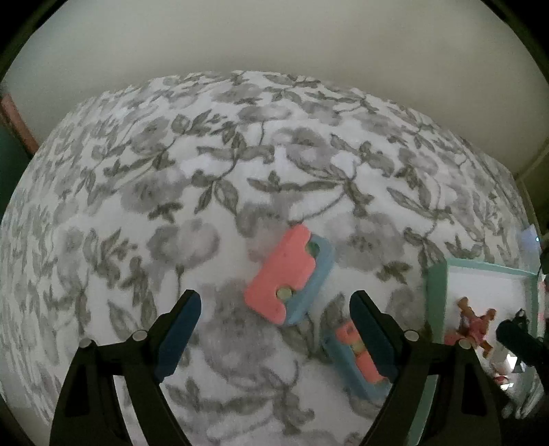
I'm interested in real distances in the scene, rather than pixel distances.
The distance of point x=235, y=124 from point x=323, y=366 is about 26.3 cm.
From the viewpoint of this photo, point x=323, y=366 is 13.2 cm away.
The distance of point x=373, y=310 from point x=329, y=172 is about 14.7 cm.
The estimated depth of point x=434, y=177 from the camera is 20.6 cm.
